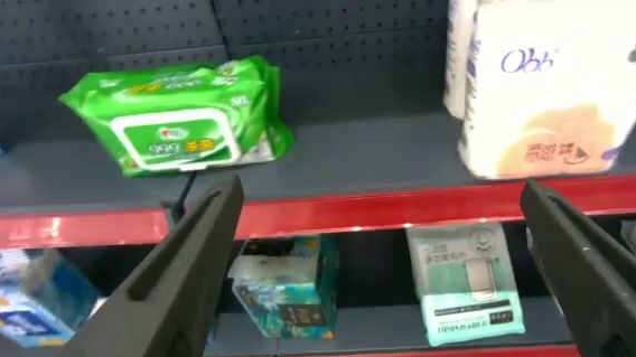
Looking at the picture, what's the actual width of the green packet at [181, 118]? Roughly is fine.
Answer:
roughly 0.11 m
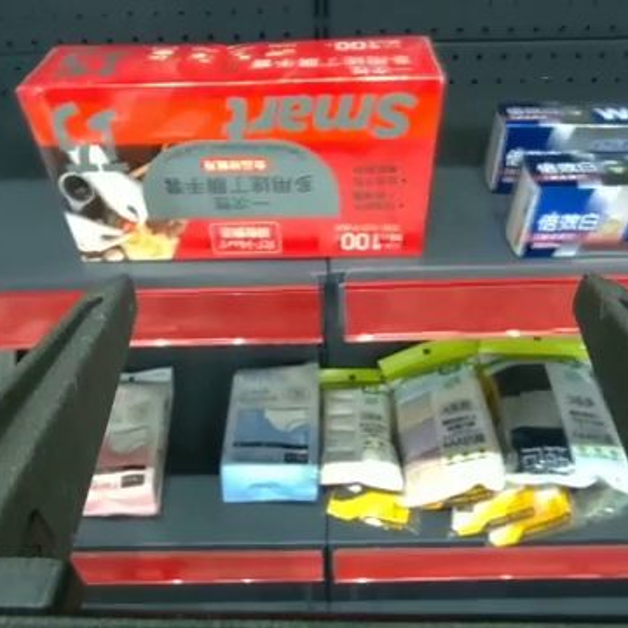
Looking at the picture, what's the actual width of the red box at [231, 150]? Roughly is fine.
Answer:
roughly 0.13 m
